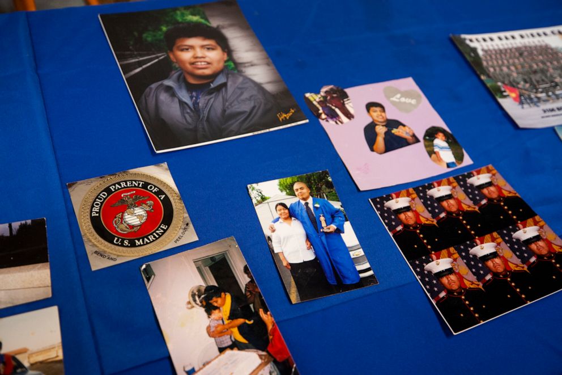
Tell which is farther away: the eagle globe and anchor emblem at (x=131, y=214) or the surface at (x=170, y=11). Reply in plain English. Comparing the eagle globe and anchor emblem at (x=131, y=214) with the surface at (x=170, y=11), the object at greater depth is the surface at (x=170, y=11).
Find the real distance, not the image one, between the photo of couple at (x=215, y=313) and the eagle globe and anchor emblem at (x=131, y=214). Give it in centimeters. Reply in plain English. The segment joining the photo of couple at (x=215, y=313) and the eagle globe and anchor emblem at (x=131, y=214) has a length of 14.6 cm.
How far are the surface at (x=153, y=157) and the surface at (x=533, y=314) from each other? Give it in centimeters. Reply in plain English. The surface at (x=533, y=314) lies at a distance from the surface at (x=153, y=157) of about 48.4 cm.
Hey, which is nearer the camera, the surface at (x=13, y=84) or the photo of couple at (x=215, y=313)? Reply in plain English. When the surface at (x=13, y=84) and the photo of couple at (x=215, y=313) are compared by distance to the camera, the closer is the photo of couple at (x=215, y=313).
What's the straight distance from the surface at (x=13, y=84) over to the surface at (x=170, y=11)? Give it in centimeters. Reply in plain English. The surface at (x=13, y=84) and the surface at (x=170, y=11) are 23.9 cm apart.
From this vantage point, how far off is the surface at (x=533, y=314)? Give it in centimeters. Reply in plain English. The distance between the lens and the surface at (x=533, y=314) is 78.8 cm.
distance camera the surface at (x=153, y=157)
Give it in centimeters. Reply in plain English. The surface at (x=153, y=157) has a depth from the camera of 80.1 cm.
